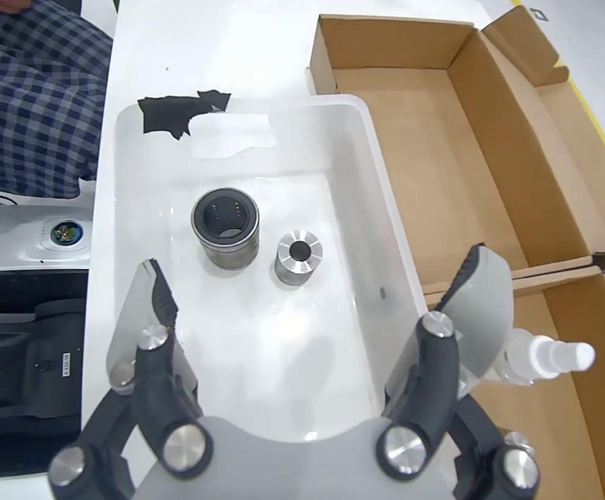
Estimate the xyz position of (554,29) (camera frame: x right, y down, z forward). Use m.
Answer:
(1.584, -1.385, 1.648)

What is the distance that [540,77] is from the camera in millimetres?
432

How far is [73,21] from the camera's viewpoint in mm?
424

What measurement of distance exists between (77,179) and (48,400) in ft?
1.243

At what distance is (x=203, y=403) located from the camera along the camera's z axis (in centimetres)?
24.3

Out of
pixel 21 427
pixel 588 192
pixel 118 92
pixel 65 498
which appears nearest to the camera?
pixel 65 498

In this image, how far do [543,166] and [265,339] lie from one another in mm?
336

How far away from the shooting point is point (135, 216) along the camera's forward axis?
0.755 feet

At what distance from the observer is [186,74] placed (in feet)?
1.149

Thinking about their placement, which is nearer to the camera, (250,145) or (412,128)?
(250,145)

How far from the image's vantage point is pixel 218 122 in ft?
0.780

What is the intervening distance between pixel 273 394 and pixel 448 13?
61.6 centimetres

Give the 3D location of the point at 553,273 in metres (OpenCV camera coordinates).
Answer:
(0.222, 0.021, 0.247)

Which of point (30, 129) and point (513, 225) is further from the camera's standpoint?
point (30, 129)

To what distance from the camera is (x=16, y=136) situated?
362 millimetres

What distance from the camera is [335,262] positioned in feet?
0.974

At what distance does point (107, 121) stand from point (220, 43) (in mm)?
175

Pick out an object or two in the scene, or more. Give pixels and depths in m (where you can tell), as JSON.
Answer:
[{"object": "dark ring-shaped bushing", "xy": [226, 234]}, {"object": "white spray bottle", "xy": [545, 359], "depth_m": 0.163}, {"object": "small silver cylinder", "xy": [299, 257], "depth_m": 0.251}]
